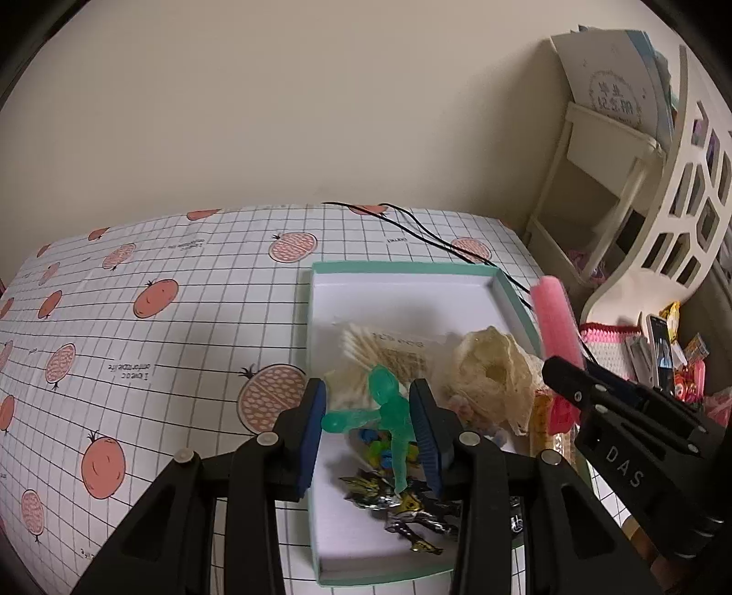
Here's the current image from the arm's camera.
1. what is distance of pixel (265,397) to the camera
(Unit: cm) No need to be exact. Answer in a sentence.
Seen from the camera, pixel (265,397) lies at a depth of 22 cm.
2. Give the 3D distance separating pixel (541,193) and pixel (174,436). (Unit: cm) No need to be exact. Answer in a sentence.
The 3D distance between pixel (541,193) and pixel (174,436) comes to 71 cm.
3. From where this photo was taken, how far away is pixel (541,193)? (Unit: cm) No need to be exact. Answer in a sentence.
Seen from the camera, pixel (541,193) lies at a depth of 47 cm.
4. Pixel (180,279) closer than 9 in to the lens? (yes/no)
No.
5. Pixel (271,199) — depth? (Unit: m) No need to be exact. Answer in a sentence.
Pixel (271,199) sits 0.46 m from the camera.
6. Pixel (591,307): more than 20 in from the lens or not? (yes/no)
No.
